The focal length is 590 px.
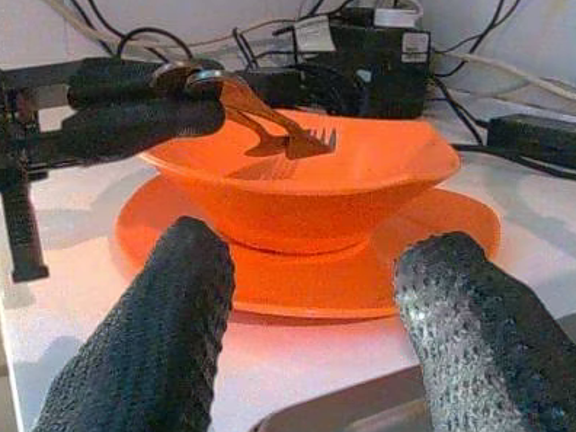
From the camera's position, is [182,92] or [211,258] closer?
[211,258]

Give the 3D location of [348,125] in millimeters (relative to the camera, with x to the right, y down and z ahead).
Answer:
(43, -64, 414)

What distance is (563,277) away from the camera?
0.33 meters

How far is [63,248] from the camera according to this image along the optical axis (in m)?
0.34

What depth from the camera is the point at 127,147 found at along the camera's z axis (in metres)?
0.24

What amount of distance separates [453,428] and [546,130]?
54.5cm

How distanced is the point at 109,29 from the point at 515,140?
505mm

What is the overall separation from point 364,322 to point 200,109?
122 mm

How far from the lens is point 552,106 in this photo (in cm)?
61.1

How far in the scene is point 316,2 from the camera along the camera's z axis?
861 millimetres

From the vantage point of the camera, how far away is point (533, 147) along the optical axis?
0.56m

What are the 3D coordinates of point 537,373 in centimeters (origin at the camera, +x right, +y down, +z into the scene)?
(2.9, 1.8, 6.8)

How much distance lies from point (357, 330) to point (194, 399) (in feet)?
0.67

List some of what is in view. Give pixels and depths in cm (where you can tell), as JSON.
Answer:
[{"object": "fork", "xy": [291, 137]}, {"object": "orange plate", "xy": [313, 282], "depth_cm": 29.2}]

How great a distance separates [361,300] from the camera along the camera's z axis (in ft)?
0.90

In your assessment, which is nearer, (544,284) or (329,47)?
(544,284)

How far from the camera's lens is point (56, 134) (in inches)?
9.01

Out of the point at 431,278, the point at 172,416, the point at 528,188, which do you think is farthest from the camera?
the point at 528,188
